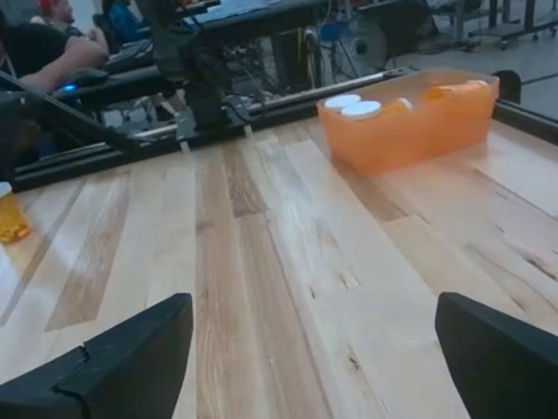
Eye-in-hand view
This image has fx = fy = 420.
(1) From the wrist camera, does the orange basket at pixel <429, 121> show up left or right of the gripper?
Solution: Right.
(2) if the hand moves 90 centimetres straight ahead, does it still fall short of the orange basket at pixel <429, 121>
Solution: No.
